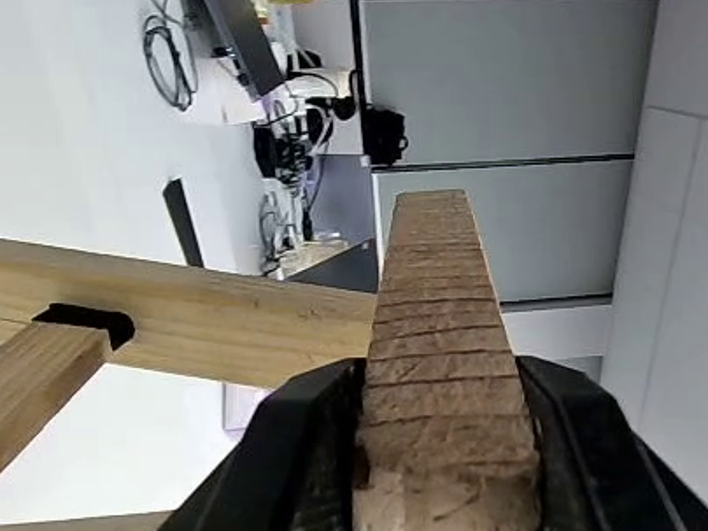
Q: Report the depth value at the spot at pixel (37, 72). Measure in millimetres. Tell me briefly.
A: Measured from the camera, the spot at pixel (37, 72) is 409mm away.
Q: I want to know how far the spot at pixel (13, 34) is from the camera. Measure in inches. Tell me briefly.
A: The spot at pixel (13, 34) has a depth from the camera of 15.2in.
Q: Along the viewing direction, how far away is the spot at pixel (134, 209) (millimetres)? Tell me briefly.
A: The estimated depth of the spot at pixel (134, 209) from the camera is 530mm.
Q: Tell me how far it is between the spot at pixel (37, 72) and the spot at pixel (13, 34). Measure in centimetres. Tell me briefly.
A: As the crow flies, the spot at pixel (37, 72) to the spot at pixel (13, 34) is 2.8cm.
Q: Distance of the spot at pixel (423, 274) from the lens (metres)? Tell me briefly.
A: The range from the camera to the spot at pixel (423, 274) is 0.136m.
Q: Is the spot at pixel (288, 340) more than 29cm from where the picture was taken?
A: No.
